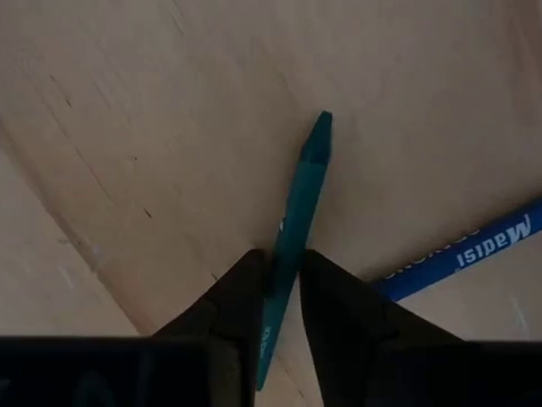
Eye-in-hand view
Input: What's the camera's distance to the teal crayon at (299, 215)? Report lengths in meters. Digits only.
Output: 0.098
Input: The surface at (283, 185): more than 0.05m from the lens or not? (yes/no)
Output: yes
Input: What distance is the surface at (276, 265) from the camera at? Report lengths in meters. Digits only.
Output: 0.103
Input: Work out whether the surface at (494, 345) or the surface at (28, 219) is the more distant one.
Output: surface at (28, 219)
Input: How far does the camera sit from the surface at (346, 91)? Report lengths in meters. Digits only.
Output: 0.095
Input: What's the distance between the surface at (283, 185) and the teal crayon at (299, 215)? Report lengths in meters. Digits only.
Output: 0.009
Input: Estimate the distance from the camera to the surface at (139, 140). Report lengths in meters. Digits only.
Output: 0.093
